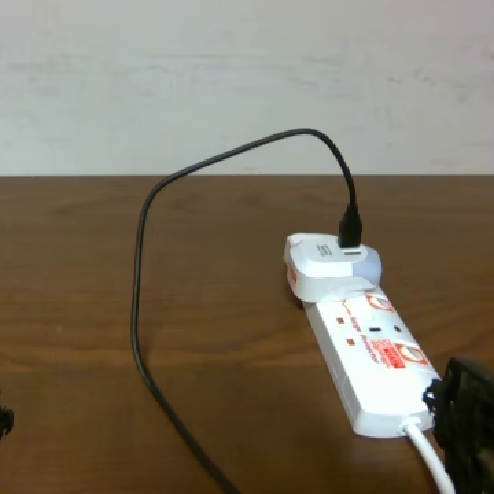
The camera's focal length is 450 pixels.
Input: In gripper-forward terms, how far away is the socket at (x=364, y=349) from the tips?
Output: Approx. 7 inches.
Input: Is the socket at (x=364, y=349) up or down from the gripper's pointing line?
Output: Down.
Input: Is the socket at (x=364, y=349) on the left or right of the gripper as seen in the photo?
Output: Right.
